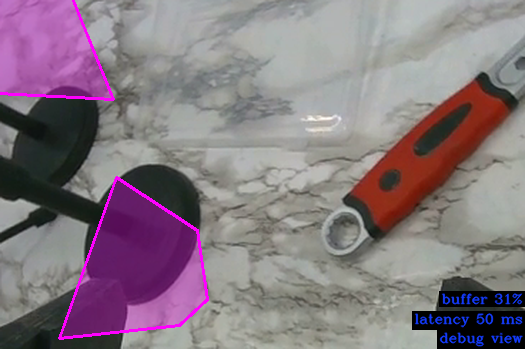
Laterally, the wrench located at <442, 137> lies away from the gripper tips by 84 mm to the right.
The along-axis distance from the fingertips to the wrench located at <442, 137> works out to 153 mm.
